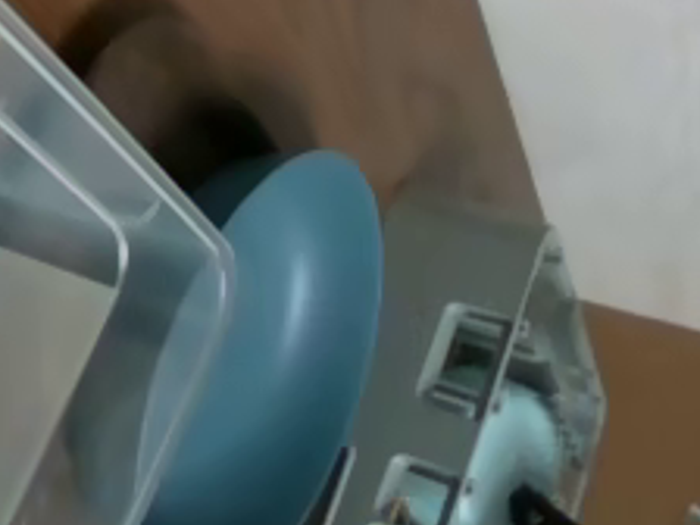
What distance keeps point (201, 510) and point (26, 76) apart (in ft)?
1.040

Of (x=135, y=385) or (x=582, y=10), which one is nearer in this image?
(x=135, y=385)

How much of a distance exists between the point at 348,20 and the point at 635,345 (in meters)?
0.805

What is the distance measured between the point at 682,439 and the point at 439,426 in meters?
0.667

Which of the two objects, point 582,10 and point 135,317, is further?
point 582,10

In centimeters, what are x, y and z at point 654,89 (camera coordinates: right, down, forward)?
(22.2, -12.7, 74.0)

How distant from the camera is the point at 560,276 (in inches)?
28.06

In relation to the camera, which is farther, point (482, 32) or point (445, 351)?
point (482, 32)

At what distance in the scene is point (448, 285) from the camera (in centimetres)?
62.9

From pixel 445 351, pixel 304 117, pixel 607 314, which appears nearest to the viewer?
pixel 304 117

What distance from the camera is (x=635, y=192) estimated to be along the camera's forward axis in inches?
36.06

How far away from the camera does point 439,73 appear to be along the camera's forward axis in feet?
2.223

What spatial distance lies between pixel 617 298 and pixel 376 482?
26.62 inches

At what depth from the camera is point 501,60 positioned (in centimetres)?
78.1

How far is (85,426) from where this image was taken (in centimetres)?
28.3

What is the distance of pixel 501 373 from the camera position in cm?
60.4

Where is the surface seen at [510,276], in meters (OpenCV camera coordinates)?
(0.097, 0.007, 0.624)

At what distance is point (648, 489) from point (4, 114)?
1.063 metres

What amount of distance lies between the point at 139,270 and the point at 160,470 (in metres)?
0.055

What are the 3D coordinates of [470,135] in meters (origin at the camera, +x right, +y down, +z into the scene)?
(0.091, -0.097, 0.772)

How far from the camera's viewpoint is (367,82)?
576mm

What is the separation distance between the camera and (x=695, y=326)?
119.8cm

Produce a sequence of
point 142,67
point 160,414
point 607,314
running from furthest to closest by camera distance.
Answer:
point 607,314, point 142,67, point 160,414
